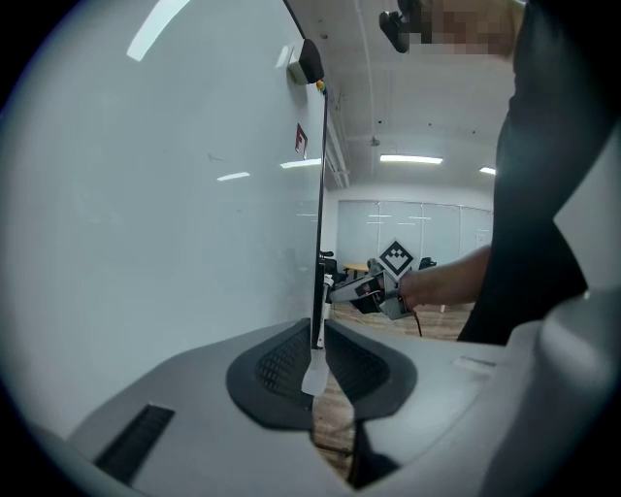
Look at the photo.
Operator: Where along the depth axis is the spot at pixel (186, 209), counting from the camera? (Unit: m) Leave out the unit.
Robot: 0.08
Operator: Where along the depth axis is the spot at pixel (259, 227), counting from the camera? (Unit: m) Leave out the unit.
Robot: 0.16
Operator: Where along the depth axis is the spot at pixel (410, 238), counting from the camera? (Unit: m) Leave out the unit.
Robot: 3.10
